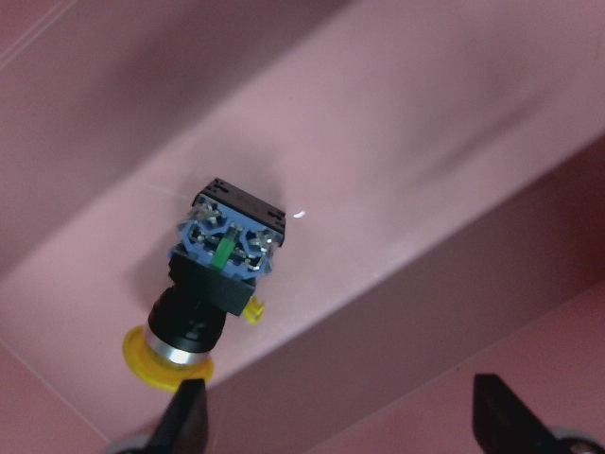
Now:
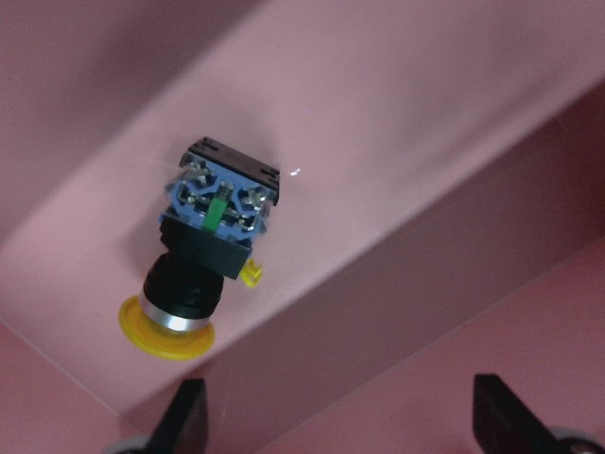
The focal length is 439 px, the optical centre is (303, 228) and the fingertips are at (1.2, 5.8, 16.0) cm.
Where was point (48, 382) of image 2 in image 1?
[43, 405]
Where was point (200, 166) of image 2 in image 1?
[212, 208]
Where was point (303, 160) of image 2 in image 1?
[309, 203]
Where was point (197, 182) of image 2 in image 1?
[208, 222]
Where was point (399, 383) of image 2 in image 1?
[390, 422]
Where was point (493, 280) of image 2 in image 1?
[490, 322]
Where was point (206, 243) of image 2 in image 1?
[213, 280]
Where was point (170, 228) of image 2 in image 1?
[179, 264]
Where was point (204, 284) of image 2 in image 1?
[208, 319]
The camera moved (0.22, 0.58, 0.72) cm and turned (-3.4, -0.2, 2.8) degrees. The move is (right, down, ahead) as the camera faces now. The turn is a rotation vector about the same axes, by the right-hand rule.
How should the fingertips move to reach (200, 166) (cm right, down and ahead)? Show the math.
In image 1: (212, 208)
Lens distortion: small
With the camera's turn undone = (212, 208) rotated by (3.4, 0.2, -2.8) degrees = (212, 186)
Parallax in y = 186 − 166 = 20 px
Pixels from centre = 186 − 228 = -42 px
Depth = (focal length × move down − pixels from centre × move ahead) ÷ parallax = (439 × 0.58 − (-42) × 0.72) ÷ 20 = (254.62 − (-30.24)) ÷ 20 = 284.86 ÷ 20 = 14.2 cm
Right of the camera = (x − centre x) × depth ÷ focal length = (200 − 303) × 14.2 ÷ 439 = -3.3 cm
Down from the camera = (y − centre y) × depth ÷ focal length = (166 − 228) × 14.2 ÷ 439 = -2.0 cm
From the fingertips = (right, down, depth) − fingertips = (-3.3, -2.0, 14.2) − (1.2, 5.8, 16.0) = (-4.5, -7.8, -1.8) cm
Would closing now pinch that exact spot? no
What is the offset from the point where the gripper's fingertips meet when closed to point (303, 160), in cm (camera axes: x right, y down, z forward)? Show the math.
In image 1: (309, 203)
Lens distortion: small
With the camera's turn undone = (309, 203) rotated by (3.4, 0.2, -2.8) degrees = (309, 176)
Parallax in y = 176 − 160 = 16 px
Pixels from centre = 176 − 228 = -52 px
Depth = (focal length × move down − pixels from centre × move ahead) ÷ parallax = (439 × 0.58 − (-52) × 0.72) ÷ 16 = (254.62 − (-37.44)) ÷ 16 = 292.06 ÷ 16 = 18.3 cm
Right of the camera = (x − centre x) × depth ÷ focal length = (303 − 303) × 18.3 ÷ 439 = 0.0 cm
Down from the camera = (y − centre y) × depth ÷ focal length = (160 − 228) × 18.3 ÷ 439 = -2.8 cm
From the fingertips = (right, down, depth) − fingertips = (0.0, -2.8, 18.3) − (1.2, 5.8, 16.0) = (-1.2, -8.6, 2.3) cm
Would closing now pinch that exact spot? no
